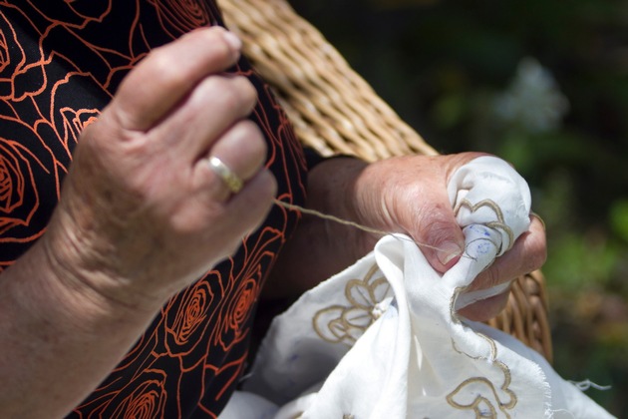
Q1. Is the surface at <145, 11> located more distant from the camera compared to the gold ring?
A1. Yep.

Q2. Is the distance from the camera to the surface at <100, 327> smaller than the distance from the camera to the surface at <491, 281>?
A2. Yep.

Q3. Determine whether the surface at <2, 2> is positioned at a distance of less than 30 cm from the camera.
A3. Nope.

